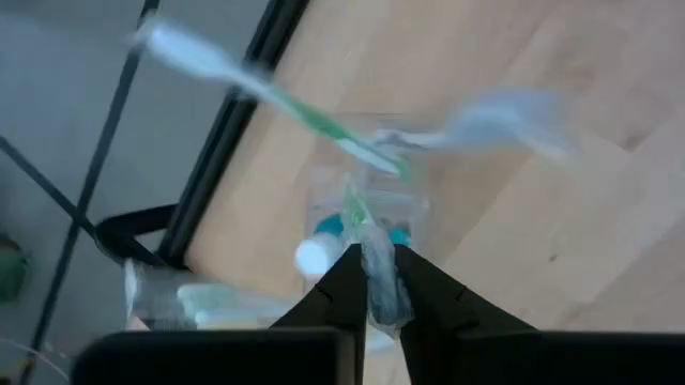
camera to pixel (89, 297) distance pls
Give it in mm. A rough figure will do. 1826 mm.
How far is pixel (396, 87) beyond pixel (413, 322) as seen from the camera (mm)? A rough figure will do. 178 mm.
Depth to pixel (658, 140), please. Give it in mm. A rough figure will do. 209 mm.
So how far away from us is pixel (54, 101) in this picture (mm)? A rough figure will do. 1642 mm.
What's the distance to pixel (92, 148) from the camera position (mm)? A rough figure will do. 1609 mm.
Distance, pixel (54, 101) to pixel (396, 87) (mm)? A rough figure will do. 2026 mm.
From where this photo was taken, how far away is pixel (532, 175) (mm)? A rough figure will do. 237 mm.
